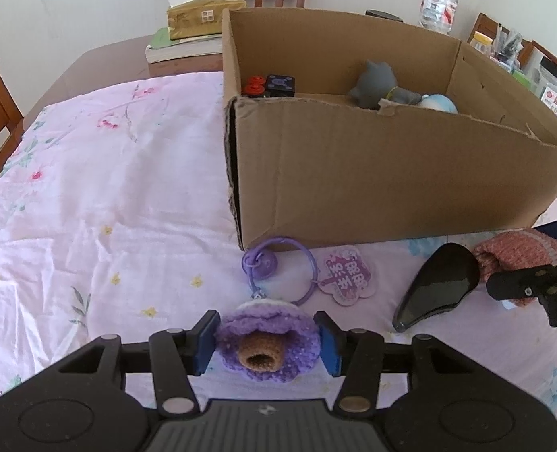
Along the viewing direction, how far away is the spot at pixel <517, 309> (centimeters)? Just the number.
17.0
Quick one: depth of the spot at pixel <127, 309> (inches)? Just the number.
6.2
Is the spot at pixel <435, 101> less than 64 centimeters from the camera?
yes
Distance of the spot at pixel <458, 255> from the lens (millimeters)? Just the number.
177
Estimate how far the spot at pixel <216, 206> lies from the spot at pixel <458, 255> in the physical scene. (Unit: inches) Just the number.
6.8
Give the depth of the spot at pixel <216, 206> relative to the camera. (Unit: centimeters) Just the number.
21.0
